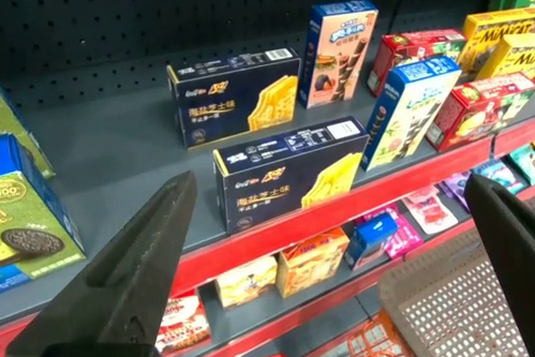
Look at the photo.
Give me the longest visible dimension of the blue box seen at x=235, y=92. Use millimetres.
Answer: Estimated 168 millimetres.
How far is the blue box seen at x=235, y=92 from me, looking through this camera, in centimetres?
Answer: It's roughly 45.8 centimetres from the lens.
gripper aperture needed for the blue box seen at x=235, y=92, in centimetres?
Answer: That'd be about 11.0 centimetres.
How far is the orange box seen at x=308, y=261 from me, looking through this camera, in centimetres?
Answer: Close to 73.2 centimetres.
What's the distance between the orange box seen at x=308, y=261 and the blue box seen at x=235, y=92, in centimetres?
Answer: It's about 39.9 centimetres.
